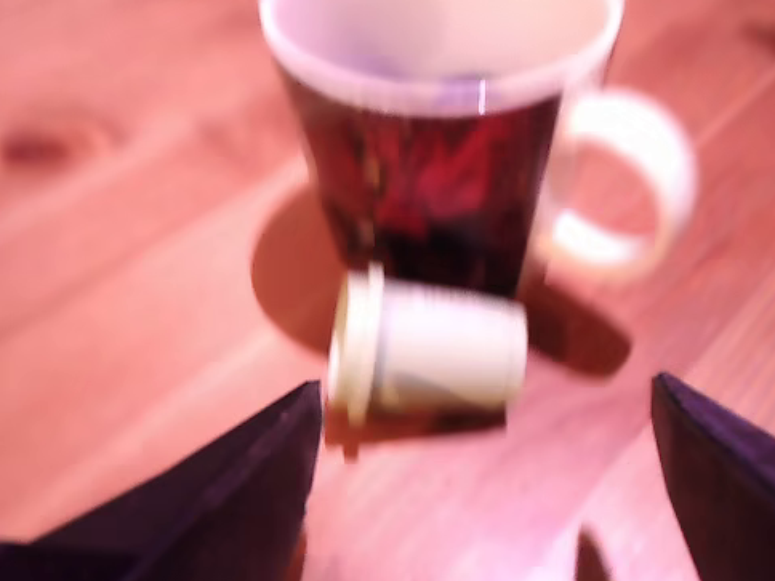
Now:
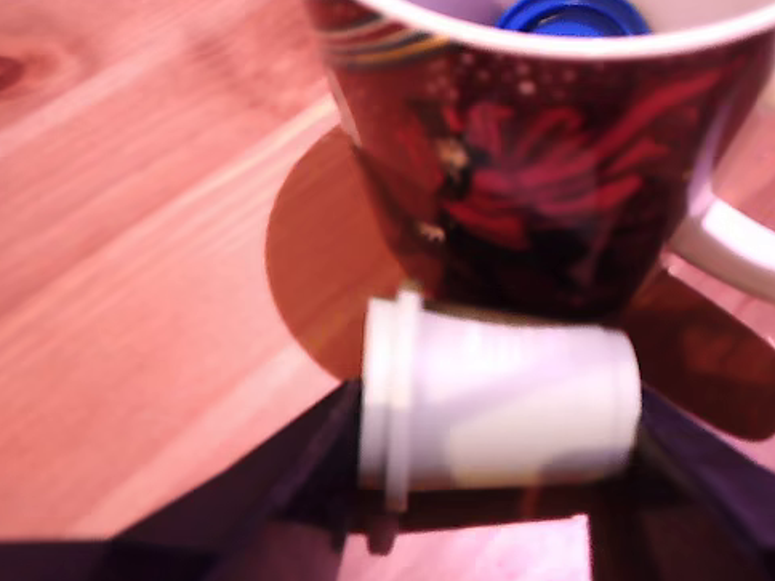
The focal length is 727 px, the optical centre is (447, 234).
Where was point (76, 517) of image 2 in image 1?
[104, 439]
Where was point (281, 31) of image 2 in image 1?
[264, 117]
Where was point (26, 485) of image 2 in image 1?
[67, 420]
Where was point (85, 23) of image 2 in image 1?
[115, 113]
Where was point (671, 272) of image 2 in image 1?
[547, 272]
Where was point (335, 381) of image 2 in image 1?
[298, 348]
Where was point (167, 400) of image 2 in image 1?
[173, 363]
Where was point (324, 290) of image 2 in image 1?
[291, 289]
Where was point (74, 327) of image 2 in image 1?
[104, 316]
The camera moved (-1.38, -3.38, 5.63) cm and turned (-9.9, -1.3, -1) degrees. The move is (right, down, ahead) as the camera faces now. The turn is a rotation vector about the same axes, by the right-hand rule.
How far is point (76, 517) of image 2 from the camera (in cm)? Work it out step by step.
In image 1: (104, 439)
Lens distortion: small
With the camera's turn undone = (104, 439) rotated by (9.9, 1.3, 1) degrees = (132, 302)
Disparity in y = 302 - 517 = -215 px
Pixels from centre = 302 - 234 = 68 px
Depth = (focal length · move down - pixels from centre · move ahead) / disparity = (727 · (-3.38) - 68 · 5.63) / (-215) = (-2457.26 - 382.84) / (-215) = -2840.1 / (-215) = 13.2 cm
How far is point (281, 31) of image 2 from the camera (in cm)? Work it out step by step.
In image 1: (264, 117)
Lens distortion: small
With the camera's turn undone = (264, 117) rotated by (9.9, 1.3, 1) degrees = (277, -19)
Disparity in y = -19 - 31 = -50 px
Pixels from centre = -19 - 234 = -253 px
Depth = (focal length · move down - pixels from centre · move ahead) / disparity = (727 · (-3.38) - (-253) · 5.63) / (-50) = (-2457.26 - (-1424.39)) / (-50) = -1032.87 / (-50) = 20.7 cm
